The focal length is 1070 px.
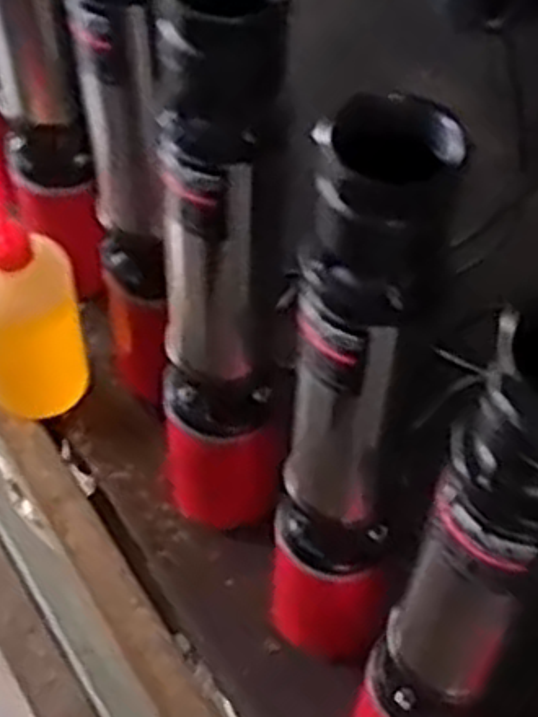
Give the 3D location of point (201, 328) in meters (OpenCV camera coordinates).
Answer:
(-0.039, -0.017, 0.628)

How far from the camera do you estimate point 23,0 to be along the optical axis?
0.693m

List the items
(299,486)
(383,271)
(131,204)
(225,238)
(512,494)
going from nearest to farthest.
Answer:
(512,494) → (383,271) → (225,238) → (299,486) → (131,204)

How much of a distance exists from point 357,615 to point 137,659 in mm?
168

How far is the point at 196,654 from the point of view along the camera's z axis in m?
0.746

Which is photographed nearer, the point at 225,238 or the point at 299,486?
the point at 225,238

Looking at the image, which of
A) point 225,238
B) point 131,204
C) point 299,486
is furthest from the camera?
point 131,204

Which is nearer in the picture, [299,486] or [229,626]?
[299,486]

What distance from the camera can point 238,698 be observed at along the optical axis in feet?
2.388

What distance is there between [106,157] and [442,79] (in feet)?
1.643

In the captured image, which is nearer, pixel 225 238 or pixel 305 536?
pixel 225 238

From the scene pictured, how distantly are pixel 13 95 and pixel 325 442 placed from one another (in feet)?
1.177

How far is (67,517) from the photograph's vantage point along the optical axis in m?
0.808

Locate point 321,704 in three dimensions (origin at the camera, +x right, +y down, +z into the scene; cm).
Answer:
(3.6, 23.8, 71.9)

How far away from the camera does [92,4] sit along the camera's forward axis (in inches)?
22.63

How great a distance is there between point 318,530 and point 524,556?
0.221 metres

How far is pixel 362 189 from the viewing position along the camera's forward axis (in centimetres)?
40.6

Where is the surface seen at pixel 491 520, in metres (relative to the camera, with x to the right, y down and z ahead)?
(0.085, 0.062, 0.401)

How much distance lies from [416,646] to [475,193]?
2.062 ft

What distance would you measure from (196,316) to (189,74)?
179 mm

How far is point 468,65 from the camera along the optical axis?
1.048m

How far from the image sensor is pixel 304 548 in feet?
2.062

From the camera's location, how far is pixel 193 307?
61.5cm
